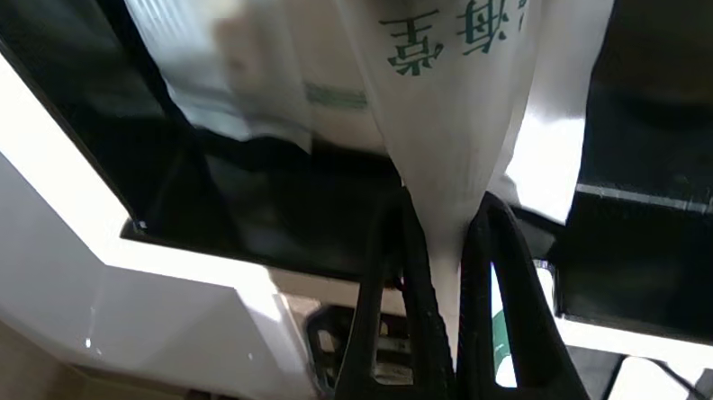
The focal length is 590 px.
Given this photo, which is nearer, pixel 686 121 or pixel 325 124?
pixel 686 121

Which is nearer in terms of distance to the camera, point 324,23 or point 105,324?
point 324,23

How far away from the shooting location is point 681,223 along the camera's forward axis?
0.545 feet

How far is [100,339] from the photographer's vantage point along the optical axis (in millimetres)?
1240

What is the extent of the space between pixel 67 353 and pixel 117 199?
1.365 meters

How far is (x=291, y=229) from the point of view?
17.6 centimetres

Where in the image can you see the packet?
[446, 84]

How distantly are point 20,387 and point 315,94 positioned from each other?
1477 millimetres

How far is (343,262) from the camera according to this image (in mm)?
171

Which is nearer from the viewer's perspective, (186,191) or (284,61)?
(284,61)

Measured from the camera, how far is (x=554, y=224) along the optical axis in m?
0.162

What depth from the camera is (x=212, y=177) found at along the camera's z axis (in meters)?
0.185

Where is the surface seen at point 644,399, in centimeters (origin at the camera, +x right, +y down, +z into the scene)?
(20.4, 14.2, 39.7)

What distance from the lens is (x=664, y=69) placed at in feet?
0.439

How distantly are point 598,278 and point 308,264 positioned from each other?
0.083 m

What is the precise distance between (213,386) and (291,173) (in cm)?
117.1

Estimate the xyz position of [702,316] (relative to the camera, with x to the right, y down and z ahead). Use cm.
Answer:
(9.5, 3.2, 15.3)

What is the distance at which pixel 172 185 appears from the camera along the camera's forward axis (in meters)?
0.184
